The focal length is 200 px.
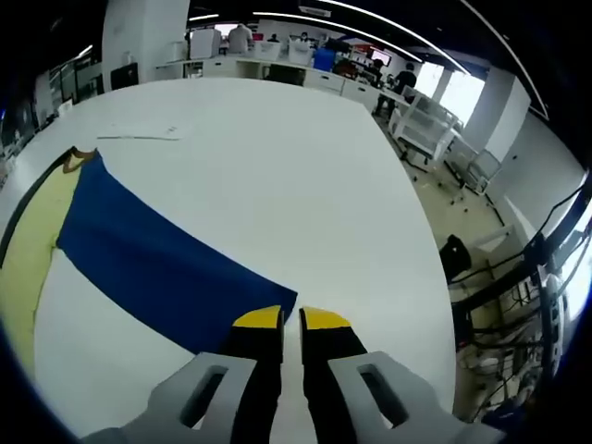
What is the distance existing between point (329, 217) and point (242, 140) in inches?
8.02

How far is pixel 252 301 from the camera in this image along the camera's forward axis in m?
0.147

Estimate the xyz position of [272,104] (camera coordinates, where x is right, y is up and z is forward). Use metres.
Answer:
(-0.054, 0.322, 0.460)

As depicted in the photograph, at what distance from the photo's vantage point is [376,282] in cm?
18.3

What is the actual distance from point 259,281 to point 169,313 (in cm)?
8.3

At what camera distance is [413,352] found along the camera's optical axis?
0.443 feet

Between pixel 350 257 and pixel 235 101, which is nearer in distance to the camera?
pixel 350 257

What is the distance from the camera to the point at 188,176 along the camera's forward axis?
0.230 meters

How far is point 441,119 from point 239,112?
6.207 feet

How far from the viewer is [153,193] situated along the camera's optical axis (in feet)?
0.660

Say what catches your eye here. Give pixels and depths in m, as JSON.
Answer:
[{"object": "blue sleeve", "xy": [148, 259], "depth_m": 0.144}]

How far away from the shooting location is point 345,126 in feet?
1.460

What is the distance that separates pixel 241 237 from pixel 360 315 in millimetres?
136

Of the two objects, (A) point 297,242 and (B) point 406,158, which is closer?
(A) point 297,242

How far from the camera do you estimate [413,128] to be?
1.356m

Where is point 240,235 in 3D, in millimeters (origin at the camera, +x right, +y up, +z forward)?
(-52, -12, 190)

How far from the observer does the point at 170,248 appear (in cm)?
15.7

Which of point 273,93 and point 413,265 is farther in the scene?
point 273,93
